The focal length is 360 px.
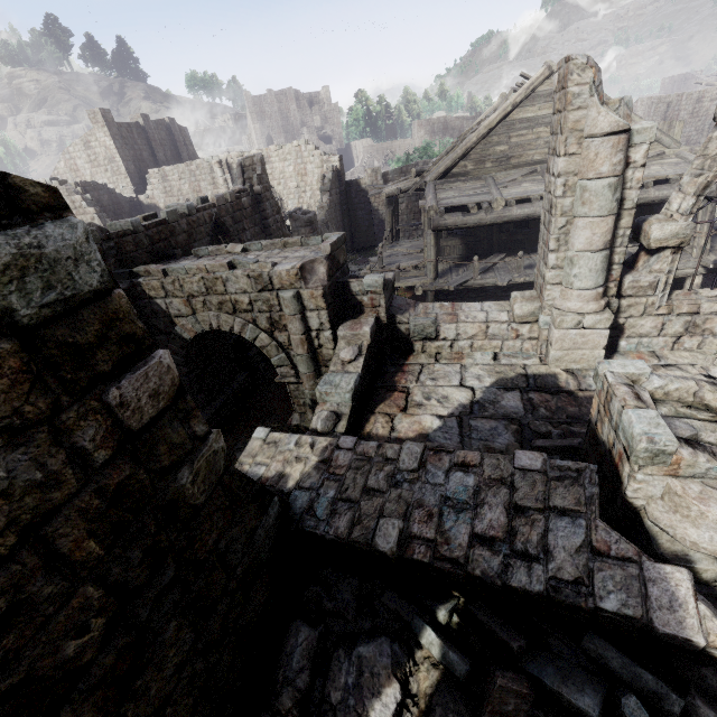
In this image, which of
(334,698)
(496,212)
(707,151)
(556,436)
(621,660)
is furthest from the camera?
(496,212)

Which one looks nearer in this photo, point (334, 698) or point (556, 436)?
point (334, 698)

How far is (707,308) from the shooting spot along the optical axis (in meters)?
7.11

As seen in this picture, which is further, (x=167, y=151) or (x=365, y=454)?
(x=167, y=151)

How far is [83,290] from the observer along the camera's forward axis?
2086mm

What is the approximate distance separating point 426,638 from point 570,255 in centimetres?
665

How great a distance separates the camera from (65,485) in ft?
6.64

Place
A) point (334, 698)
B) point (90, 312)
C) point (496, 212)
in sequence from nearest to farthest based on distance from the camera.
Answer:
point (90, 312) → point (334, 698) → point (496, 212)

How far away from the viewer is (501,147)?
13492mm

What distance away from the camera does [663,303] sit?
23.9ft

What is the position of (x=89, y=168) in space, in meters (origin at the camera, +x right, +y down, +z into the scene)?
(-24.90, -17.55, 33.12)

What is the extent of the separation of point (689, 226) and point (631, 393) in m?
4.98

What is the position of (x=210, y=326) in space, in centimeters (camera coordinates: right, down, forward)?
(-367, -79, 885)

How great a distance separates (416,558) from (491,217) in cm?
1190

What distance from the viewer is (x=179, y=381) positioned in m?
2.80

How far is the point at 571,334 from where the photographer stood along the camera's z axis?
23.7ft

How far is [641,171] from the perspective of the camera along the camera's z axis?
6055 mm

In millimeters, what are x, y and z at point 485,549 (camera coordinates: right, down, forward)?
(1206, 1812, 3400)

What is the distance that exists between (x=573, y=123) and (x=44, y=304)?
7.53 meters

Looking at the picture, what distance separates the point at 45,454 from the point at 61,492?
0.25m

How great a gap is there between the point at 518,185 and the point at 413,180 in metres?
6.95

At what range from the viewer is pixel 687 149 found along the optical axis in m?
12.5

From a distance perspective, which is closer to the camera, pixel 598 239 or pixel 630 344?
pixel 598 239
